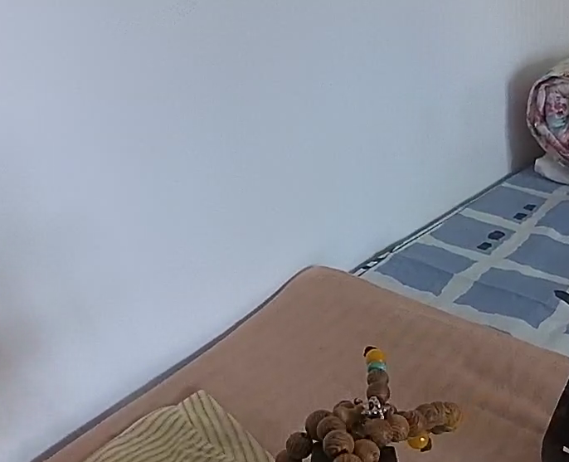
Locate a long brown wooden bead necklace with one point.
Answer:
(357,437)

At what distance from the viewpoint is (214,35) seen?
51.2 centimetres

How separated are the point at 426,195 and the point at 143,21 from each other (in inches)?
23.04

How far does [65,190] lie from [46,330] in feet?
0.451

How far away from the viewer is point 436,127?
840 mm

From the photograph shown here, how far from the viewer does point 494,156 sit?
3.368 ft

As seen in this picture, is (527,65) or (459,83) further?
(527,65)

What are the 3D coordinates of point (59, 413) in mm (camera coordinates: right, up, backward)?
(-245, -182, -482)

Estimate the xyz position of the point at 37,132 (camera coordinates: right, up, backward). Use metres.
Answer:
(-0.219, 0.095, -0.414)

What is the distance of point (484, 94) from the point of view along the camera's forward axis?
0.932 meters

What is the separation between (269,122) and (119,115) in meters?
0.191

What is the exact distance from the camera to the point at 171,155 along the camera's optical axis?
517mm

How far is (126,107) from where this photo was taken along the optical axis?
1.535ft

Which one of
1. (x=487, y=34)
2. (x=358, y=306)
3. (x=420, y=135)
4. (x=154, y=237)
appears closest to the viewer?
(x=154, y=237)

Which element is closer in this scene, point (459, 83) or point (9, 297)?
point (9, 297)

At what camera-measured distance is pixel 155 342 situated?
55.6cm

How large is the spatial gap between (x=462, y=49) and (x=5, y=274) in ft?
2.592

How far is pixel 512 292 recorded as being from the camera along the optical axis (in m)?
0.642
